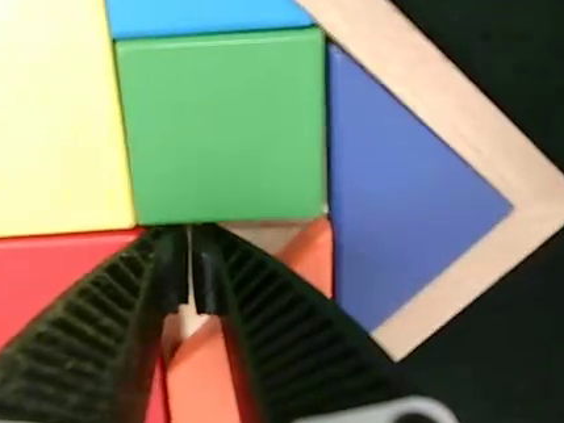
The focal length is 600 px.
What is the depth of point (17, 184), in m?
0.117
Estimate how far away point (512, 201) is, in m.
0.122
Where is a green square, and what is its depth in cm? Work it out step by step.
Location: (222, 109)
Edge pixels: (126, 134), (323, 121)
Size in pixels = √((323 - 126)² + (134 - 121)²) = 197 px
True size ≈ 3.8 cm
Depth = focal length · true size / size in pixels = 600 · 3.8 / 197 = 11.6 cm
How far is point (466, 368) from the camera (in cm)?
14.0
